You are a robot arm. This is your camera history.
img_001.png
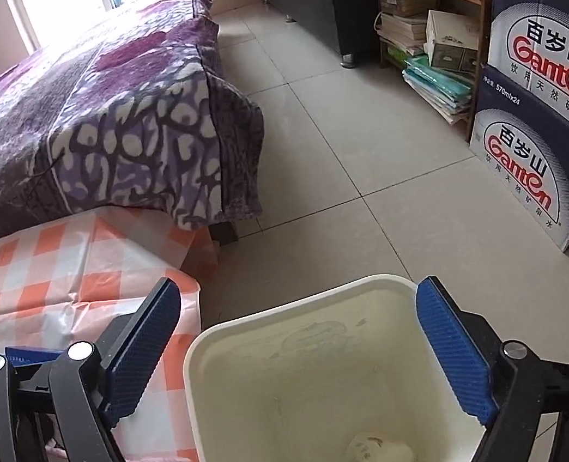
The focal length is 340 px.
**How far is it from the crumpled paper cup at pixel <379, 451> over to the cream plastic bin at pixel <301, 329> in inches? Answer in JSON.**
{"value_in": 8.9}

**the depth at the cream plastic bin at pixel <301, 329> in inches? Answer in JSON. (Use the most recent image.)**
{"value_in": 12.5}

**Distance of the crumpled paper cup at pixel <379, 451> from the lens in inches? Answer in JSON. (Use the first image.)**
{"value_in": 14.1}

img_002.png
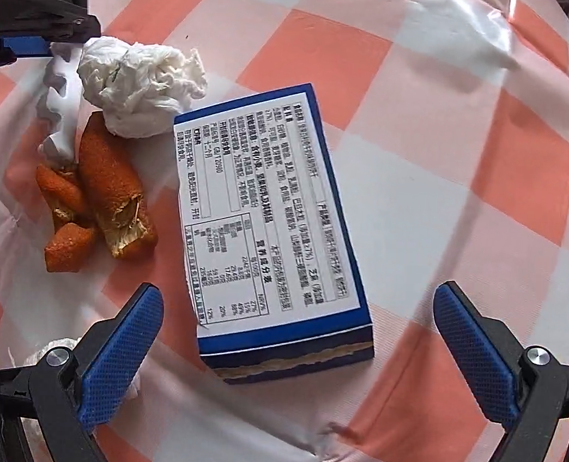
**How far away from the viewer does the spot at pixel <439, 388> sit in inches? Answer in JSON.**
{"value_in": 4.3}

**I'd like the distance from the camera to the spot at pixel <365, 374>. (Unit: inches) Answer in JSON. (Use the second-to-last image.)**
{"value_in": 17.0}

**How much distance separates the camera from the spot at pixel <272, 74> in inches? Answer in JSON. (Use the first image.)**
{"value_in": 44.7}

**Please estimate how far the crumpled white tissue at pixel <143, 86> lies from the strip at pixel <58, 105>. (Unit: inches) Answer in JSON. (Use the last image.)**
{"value_in": 2.1}

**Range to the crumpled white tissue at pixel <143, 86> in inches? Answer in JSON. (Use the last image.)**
{"value_in": 4.4}

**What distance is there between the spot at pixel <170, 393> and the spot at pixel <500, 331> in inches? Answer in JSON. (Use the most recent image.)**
{"value_in": 4.7}

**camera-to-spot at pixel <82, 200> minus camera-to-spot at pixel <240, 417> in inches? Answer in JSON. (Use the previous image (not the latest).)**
{"value_in": 5.0}

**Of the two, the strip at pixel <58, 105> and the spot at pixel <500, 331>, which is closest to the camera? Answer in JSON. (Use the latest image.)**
{"value": "spot at pixel <500, 331>"}

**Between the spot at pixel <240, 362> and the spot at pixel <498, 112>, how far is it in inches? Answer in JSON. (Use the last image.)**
{"value_in": 5.7}

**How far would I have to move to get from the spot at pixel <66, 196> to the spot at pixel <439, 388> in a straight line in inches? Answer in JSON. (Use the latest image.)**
{"value_in": 6.5}

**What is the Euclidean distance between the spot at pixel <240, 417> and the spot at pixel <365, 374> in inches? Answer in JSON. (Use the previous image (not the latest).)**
{"value_in": 7.5}

